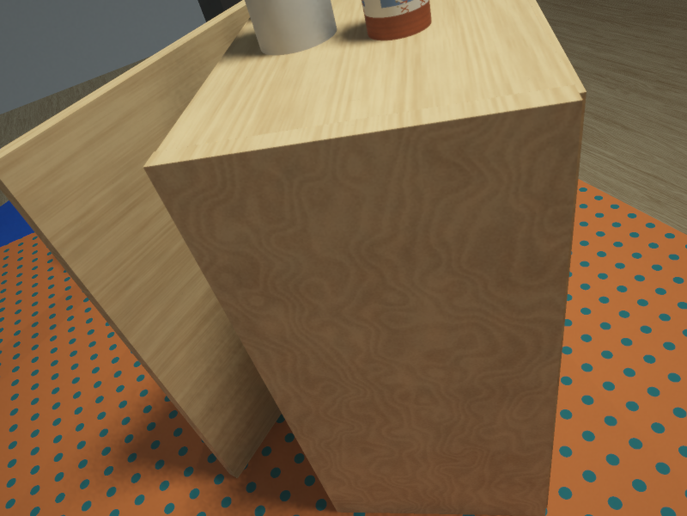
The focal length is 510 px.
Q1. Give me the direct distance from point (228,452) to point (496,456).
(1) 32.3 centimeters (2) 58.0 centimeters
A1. 1

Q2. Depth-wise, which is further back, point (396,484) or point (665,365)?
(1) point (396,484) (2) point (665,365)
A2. 2

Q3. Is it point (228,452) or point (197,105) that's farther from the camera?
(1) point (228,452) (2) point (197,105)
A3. 1

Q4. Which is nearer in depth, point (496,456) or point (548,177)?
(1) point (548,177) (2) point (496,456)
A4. 1

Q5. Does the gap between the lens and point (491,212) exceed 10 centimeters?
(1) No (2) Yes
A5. 2

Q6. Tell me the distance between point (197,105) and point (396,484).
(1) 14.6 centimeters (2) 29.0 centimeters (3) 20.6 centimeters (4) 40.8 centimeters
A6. 4

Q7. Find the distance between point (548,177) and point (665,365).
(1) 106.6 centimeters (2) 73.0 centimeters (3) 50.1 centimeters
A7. 3

